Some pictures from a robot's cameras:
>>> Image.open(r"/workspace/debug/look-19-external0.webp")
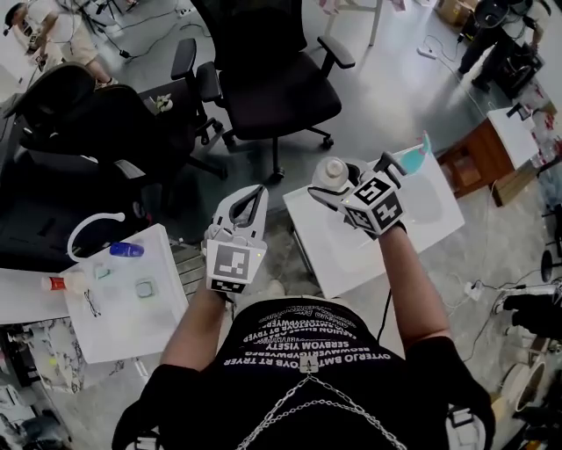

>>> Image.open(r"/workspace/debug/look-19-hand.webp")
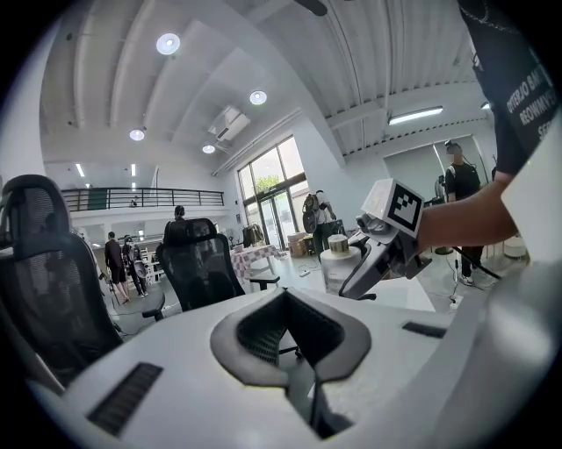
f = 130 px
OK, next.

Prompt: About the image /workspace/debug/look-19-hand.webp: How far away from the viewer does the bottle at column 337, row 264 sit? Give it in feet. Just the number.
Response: 0.6

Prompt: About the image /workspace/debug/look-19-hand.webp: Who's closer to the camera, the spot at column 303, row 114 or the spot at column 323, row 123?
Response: spot at column 323, row 123

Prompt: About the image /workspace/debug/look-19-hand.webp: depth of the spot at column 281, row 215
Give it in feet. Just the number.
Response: 17.7

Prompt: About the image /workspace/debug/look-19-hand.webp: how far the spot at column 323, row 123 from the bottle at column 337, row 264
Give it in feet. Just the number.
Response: 7.6

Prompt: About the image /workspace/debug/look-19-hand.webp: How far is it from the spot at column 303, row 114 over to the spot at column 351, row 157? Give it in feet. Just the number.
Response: 8.1

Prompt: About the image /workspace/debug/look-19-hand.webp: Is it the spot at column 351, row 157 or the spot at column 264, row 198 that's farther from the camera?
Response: spot at column 264, row 198

